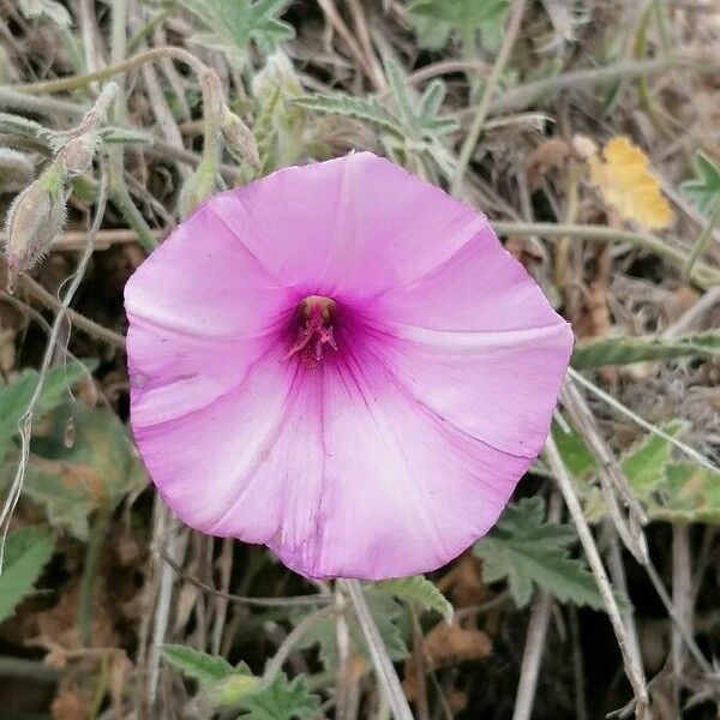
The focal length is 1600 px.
Compute the norm of the vector from the green leaf at pixel [83, 468] to the dry stick at pixel [600, 577]. Use a full sentence.
Answer: From the green leaf at pixel [83, 468] to the dry stick at pixel [600, 577] it is 2.1 in.
To grasp the green leaf at pixel [83, 468], what opening width is needed? Use a full sentence.
Answer: The width across the green leaf at pixel [83, 468] works out to 0.5 in.
Tell me the distance between the camera and the flower center. Tell me briefly.
Answer: The depth of the flower center is 5.8 in.
How far away from the viewer does the green leaf at pixel [83, 468] sit? Use a full sentence.
Answer: In camera coordinates, the green leaf at pixel [83, 468] has a depth of 6.3 in.
